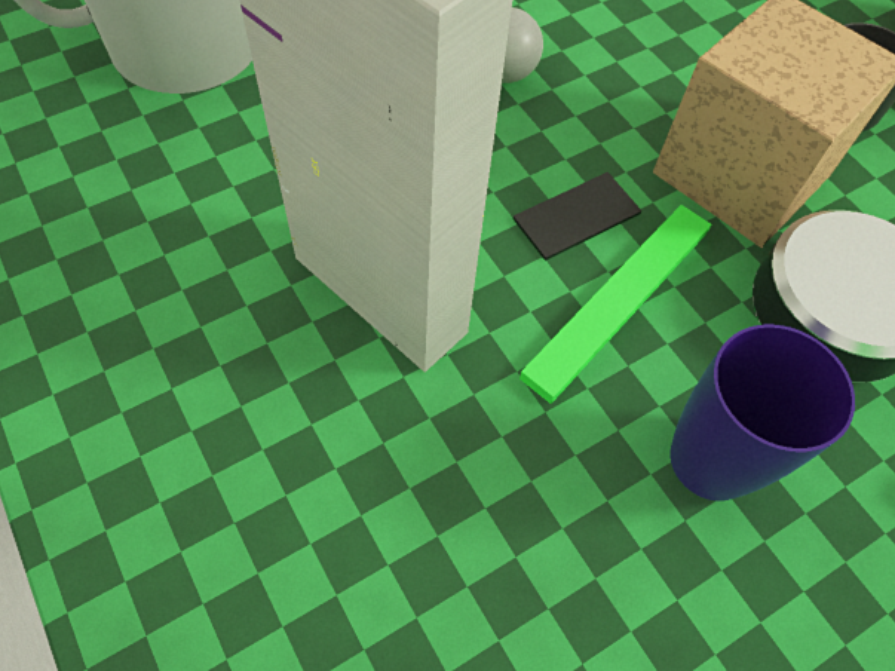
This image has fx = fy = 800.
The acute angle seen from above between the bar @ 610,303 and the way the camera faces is 37 deg.
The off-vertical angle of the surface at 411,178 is 0 deg.
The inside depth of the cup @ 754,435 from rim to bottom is 79 mm.
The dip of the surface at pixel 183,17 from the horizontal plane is 89 deg.
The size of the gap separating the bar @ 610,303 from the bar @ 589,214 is 15 mm.
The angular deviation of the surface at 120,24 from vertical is 1 deg.
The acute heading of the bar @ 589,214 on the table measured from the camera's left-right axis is 31 deg.
